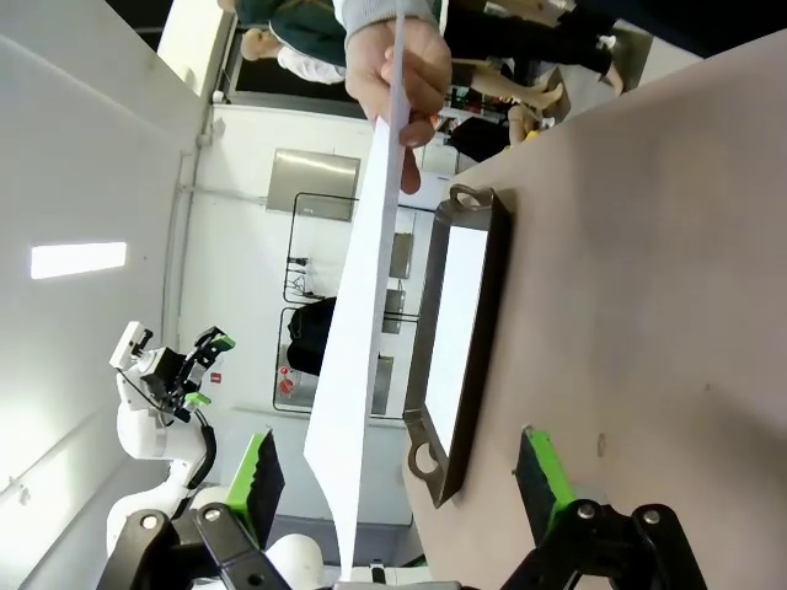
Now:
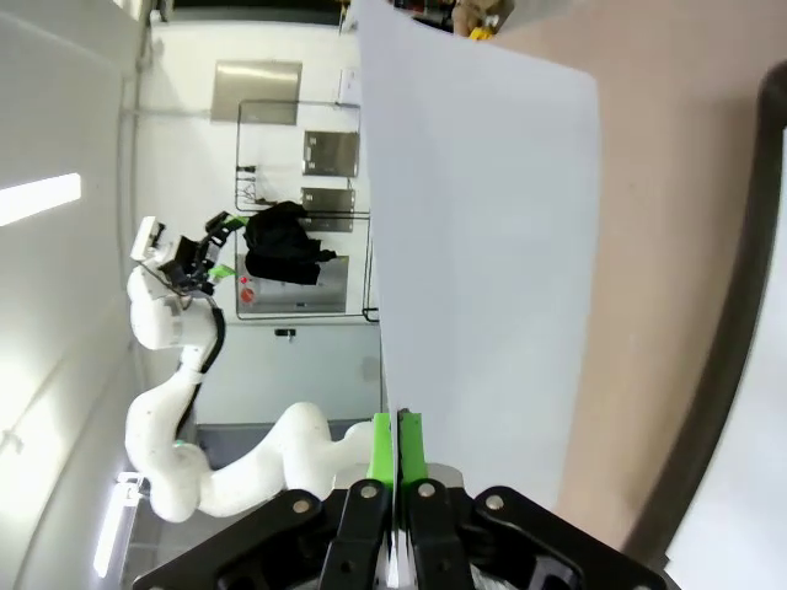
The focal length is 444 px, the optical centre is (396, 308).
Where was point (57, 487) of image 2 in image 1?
[60, 543]
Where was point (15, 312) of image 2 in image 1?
[41, 367]
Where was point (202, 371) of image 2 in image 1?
[189, 487]
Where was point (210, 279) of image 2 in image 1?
[185, 405]
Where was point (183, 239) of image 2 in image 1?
[168, 351]
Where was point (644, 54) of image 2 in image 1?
[738, 159]
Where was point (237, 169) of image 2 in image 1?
[289, 259]
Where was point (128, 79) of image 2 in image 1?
[187, 155]
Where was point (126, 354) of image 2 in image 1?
hidden
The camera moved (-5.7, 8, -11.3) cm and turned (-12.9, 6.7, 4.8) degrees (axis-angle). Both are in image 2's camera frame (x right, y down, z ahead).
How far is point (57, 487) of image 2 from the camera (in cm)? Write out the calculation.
Match in image 1: (60, 543)
Lens distortion: too large to triangulate
Depth by eye ≈ 214.9 cm
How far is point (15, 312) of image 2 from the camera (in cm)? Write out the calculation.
Match in image 1: (41, 367)
Lens distortion: too large to triangulate
Depth by eye ≈ 188.1 cm
